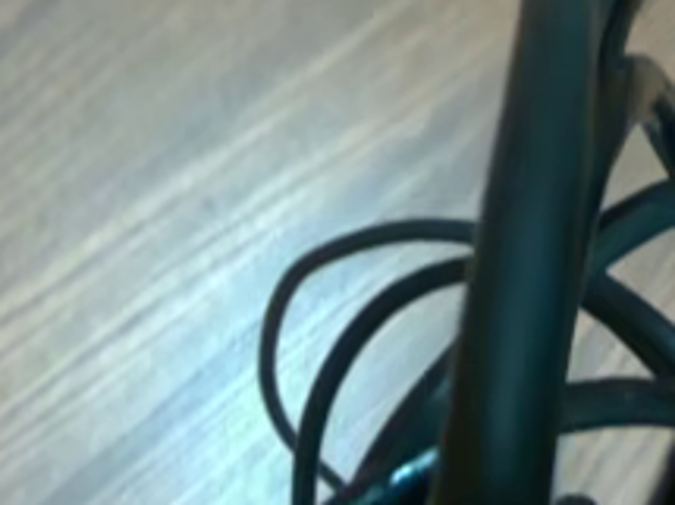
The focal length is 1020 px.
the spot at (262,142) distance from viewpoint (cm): 44.8
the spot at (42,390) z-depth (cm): 42.1
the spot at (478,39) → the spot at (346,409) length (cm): 17.6
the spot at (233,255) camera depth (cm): 43.5
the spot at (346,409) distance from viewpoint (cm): 41.6
